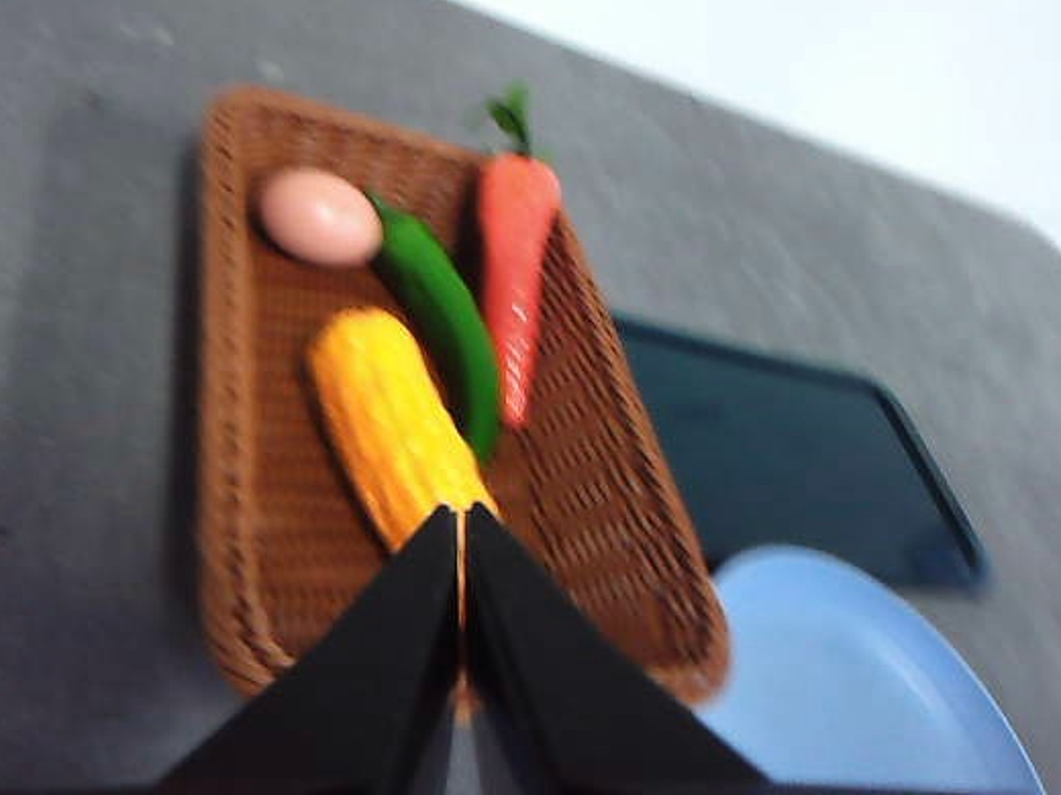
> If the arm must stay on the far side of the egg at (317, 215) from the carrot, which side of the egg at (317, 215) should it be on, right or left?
left
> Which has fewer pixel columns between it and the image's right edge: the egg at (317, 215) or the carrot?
the carrot
